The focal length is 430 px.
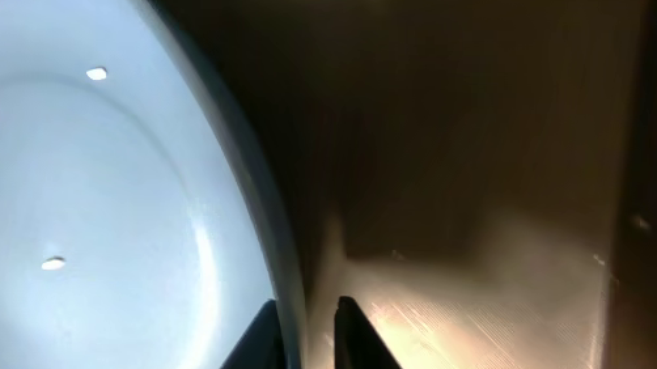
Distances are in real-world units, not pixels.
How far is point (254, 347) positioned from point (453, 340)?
62 millimetres

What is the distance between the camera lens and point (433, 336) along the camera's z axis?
11.3cm

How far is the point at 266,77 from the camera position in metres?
0.110

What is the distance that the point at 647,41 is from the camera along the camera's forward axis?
0.296 feet

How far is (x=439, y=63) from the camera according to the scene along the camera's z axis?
0.100 m

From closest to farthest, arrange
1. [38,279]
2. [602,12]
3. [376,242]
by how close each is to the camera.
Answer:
[602,12] → [376,242] → [38,279]

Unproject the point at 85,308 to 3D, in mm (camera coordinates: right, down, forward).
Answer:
(-78, 40, 131)

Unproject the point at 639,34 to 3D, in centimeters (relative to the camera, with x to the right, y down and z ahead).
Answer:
(6.4, -3.1, 9.0)

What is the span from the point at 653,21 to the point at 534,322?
0.231 ft

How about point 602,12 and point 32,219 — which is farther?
point 32,219

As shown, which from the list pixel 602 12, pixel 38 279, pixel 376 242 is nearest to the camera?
pixel 602 12

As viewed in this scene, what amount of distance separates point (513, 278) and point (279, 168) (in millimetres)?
64

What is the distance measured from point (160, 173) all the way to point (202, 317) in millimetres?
44

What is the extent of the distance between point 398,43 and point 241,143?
47 mm

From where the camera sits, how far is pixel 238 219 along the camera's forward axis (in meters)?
0.115

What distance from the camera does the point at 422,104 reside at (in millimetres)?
103

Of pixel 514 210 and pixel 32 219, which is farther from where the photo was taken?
pixel 32 219

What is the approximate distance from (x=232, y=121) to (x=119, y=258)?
0.183ft

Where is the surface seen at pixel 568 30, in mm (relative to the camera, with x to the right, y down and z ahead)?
(51, -33, 93)

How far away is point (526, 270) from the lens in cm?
10.4

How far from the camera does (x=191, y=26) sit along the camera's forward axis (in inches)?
4.42

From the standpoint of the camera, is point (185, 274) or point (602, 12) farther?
point (185, 274)

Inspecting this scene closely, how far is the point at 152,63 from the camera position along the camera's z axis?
0.111 metres
